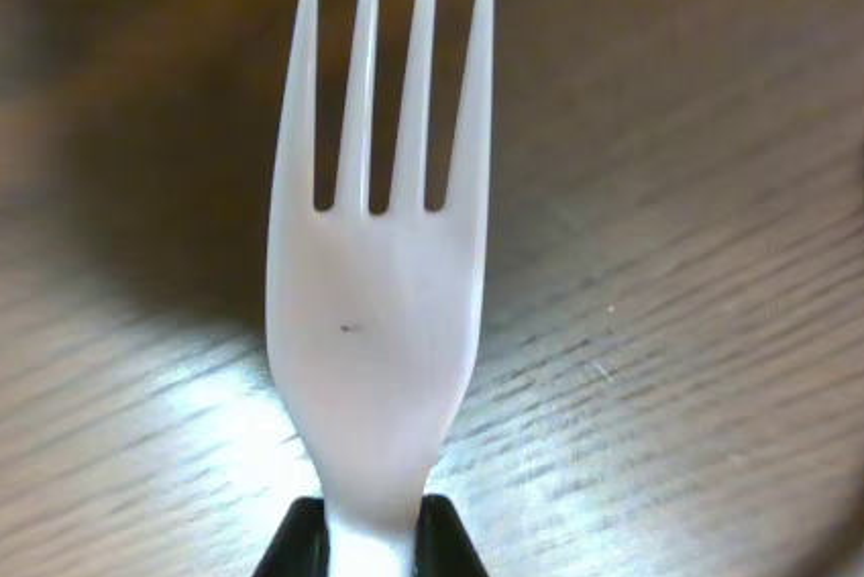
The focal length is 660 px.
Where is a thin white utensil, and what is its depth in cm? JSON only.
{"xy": [375, 276], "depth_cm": 8.6}
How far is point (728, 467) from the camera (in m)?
0.116
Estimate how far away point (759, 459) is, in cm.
11.6
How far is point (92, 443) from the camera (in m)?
0.111
